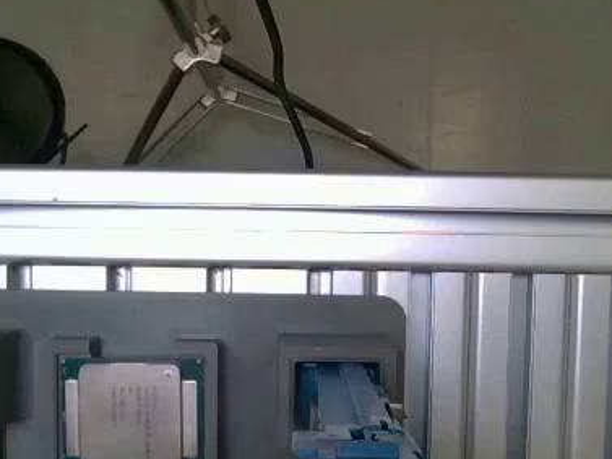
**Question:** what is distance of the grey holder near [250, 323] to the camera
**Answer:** 24.2 cm

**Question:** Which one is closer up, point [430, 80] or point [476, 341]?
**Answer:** Point [476, 341]

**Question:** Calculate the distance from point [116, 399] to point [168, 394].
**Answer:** 1.9 cm

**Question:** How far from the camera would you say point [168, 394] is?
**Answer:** 22.6 cm

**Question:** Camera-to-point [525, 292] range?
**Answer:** 25.3 cm

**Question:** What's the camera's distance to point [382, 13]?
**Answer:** 110.9 cm

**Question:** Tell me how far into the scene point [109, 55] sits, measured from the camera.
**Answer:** 109.9 cm

